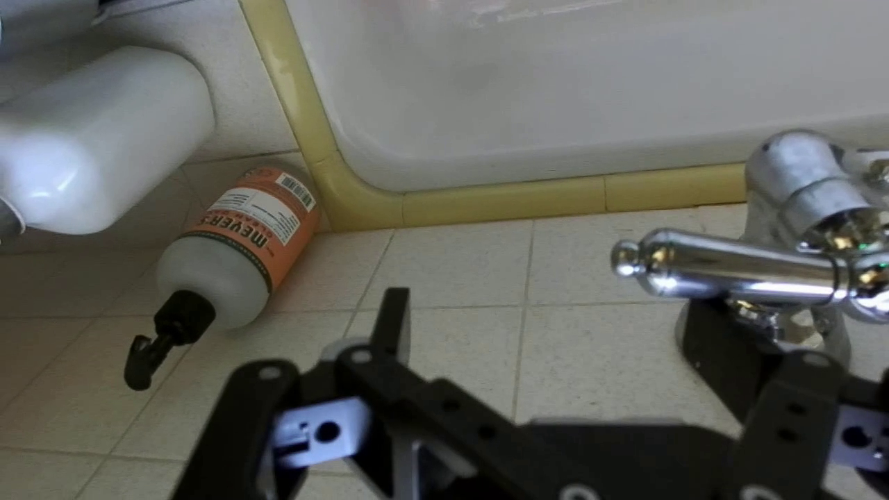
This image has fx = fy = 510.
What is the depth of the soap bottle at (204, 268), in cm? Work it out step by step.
True size ≈ 6.5 cm
Opposite edges: (177, 239), (253, 318)
Apparent size = √((253 - 177)² + (318 - 239)²) = 110 px
Depth = focal length · true size / apparent size = 510 · 6.5 / 110 = 30.1 cm
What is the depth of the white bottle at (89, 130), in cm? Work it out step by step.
True size ≈ 8.4 cm
Opposite edges: (64, 76), (126, 210)
Apparent size = √((126 - 64)² + (210 - 76)²) = 148 px
Depth = focal length · true size / apparent size = 510 · 8.4 / 148 = 28.9 cm
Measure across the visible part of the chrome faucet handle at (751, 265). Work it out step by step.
True size ≈ 1.6 cm
Opposite edges: (748, 301), (754, 244)
Apparent size = √((754 - 748)² + (301 - 244)²) = 57 px
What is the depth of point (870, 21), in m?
0.364
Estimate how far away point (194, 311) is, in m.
0.291
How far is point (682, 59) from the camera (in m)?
0.386
